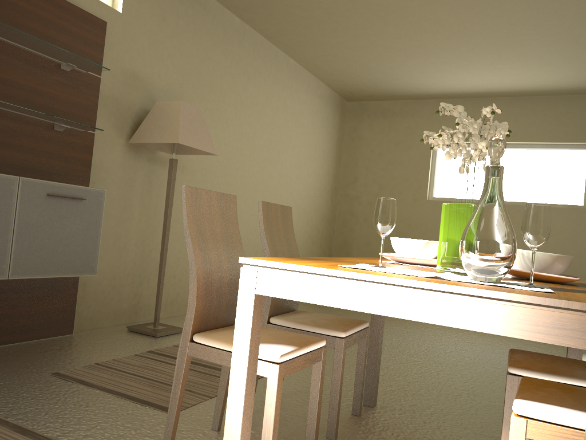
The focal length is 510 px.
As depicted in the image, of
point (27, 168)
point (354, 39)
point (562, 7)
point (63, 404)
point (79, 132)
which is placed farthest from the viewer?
point (354, 39)

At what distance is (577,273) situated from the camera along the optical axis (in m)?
6.39

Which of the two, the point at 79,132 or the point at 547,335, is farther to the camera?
the point at 79,132

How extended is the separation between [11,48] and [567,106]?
249 inches

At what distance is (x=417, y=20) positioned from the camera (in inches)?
190

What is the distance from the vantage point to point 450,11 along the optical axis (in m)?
4.57

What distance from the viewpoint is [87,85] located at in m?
3.56

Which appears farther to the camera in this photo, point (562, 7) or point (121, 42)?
point (562, 7)

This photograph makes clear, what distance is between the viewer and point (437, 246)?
84.9 inches

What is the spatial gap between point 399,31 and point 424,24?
299 mm

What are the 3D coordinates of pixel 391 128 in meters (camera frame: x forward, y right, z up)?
(7.61, 1.47, 1.38)

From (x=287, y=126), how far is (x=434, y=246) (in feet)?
14.3

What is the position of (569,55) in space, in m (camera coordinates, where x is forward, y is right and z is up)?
(5.30, 2.89, 1.71)

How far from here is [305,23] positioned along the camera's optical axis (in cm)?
514

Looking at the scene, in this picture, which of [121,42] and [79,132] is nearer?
[79,132]

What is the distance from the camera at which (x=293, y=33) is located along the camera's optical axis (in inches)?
214

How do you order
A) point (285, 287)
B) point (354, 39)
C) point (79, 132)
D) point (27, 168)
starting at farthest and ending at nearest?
1. point (354, 39)
2. point (79, 132)
3. point (27, 168)
4. point (285, 287)

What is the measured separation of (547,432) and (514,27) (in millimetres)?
4386

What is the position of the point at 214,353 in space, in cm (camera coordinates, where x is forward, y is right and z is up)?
(182, -28, -48)

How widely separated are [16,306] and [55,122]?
1.19 m

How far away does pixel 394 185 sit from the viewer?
7529mm

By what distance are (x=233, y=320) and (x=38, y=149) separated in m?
1.99

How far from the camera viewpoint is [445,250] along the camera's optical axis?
1.79m
